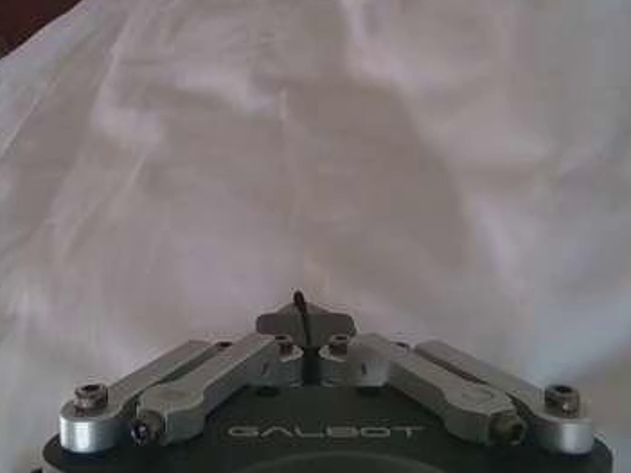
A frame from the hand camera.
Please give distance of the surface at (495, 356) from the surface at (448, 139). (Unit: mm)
117 mm
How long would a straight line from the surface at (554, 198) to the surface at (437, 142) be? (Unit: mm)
74 mm
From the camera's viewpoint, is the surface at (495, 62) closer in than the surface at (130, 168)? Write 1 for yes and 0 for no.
1
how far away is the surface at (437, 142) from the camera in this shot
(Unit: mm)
323 mm
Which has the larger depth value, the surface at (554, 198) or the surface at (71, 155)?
the surface at (71, 155)
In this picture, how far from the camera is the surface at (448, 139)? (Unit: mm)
319 mm
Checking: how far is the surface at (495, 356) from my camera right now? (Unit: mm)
236 mm
